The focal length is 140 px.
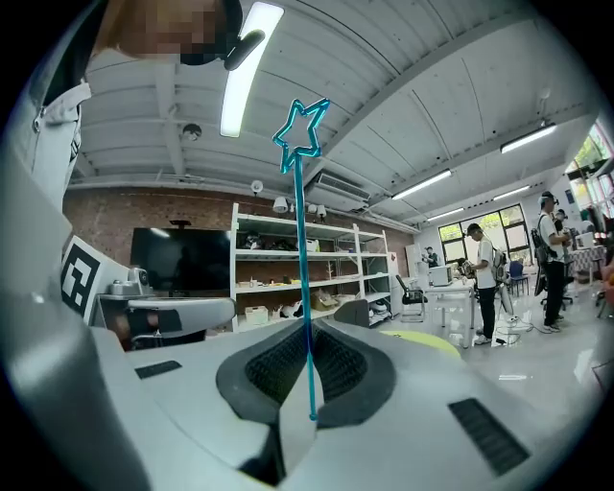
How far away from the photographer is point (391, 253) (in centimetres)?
316.6

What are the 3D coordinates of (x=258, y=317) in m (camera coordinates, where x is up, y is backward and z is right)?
(-0.781, -1.475, -0.570)

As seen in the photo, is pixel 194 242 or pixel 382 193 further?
pixel 382 193

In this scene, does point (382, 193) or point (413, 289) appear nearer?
point (413, 289)

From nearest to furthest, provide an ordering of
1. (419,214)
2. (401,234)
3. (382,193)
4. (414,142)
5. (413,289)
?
1. (414,142)
2. (413,289)
3. (382,193)
4. (419,214)
5. (401,234)

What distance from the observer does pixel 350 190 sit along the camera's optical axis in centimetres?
256.3

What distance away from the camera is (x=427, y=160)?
6.395 feet

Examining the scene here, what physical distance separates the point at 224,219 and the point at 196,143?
1.20m

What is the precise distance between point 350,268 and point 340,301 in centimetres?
117.7

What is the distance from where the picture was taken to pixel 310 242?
1996 mm

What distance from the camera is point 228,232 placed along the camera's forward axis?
167.0 cm

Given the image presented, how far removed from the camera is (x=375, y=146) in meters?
1.81

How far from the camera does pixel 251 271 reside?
6.992 feet

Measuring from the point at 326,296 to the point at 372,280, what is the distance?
1753 mm

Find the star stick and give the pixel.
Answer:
(305, 289)

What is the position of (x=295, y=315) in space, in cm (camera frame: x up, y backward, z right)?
(-85.8, -172.1, -18.6)

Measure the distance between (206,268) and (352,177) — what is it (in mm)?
2846

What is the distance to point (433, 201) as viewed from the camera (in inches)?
135.75
